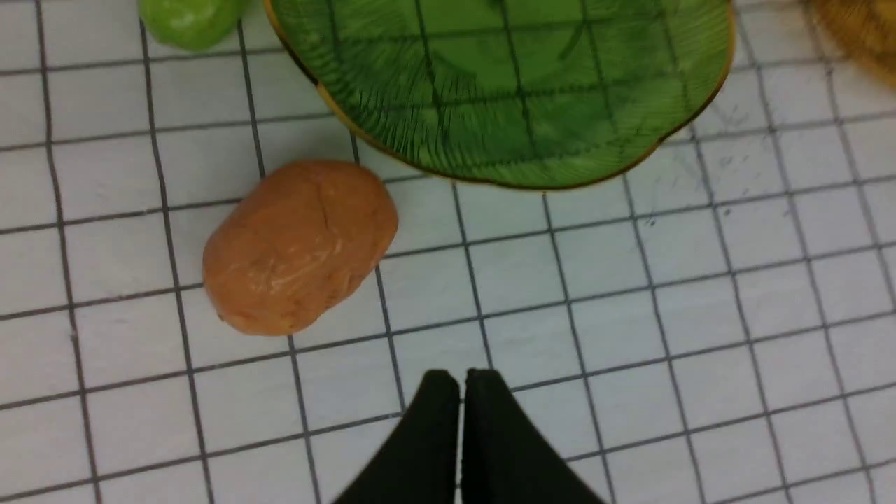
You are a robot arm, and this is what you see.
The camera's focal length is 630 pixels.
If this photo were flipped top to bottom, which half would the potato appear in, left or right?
Left.
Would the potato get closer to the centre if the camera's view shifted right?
No.
